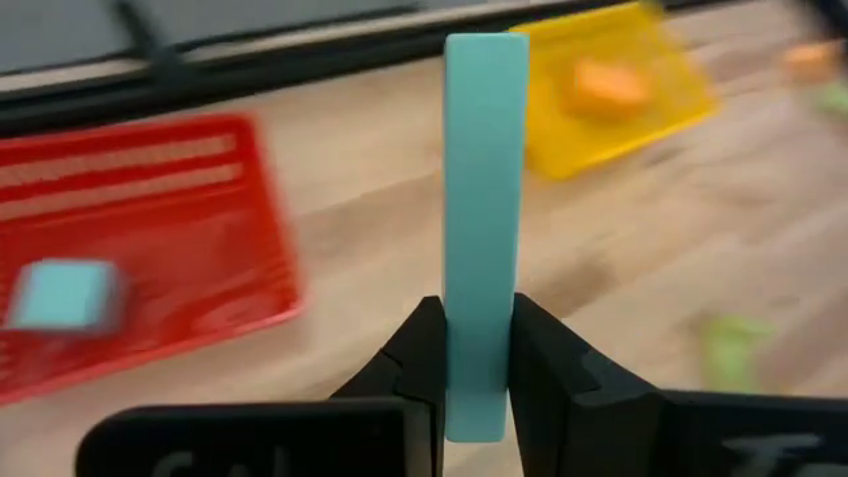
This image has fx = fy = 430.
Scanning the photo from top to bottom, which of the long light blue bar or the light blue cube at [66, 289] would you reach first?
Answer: The long light blue bar
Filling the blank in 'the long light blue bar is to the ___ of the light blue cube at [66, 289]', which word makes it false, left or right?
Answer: Left
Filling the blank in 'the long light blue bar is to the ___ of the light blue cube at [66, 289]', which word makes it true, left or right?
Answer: Right
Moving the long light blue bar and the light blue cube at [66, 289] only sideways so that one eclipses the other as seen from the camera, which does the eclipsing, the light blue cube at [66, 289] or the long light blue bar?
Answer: The long light blue bar
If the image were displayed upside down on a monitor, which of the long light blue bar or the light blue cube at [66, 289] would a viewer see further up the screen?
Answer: The light blue cube
